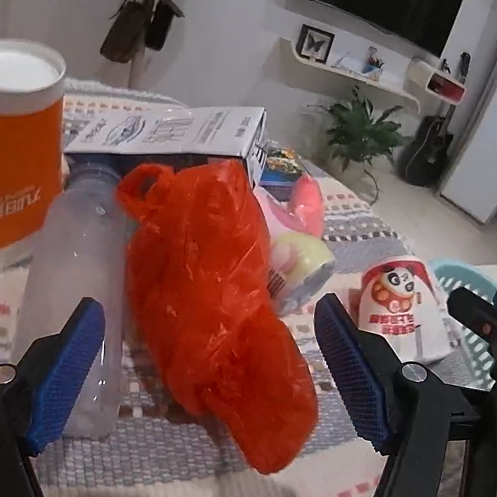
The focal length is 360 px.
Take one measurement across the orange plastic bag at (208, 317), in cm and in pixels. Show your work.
Actual size ≈ 5.7 cm
Edge pixels: (144, 337), (269, 300)
Size in the image = √((269 - 144)² + (337 - 300)²) = 130 px
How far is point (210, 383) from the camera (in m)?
0.139
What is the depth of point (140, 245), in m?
0.159
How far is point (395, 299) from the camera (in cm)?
21.0
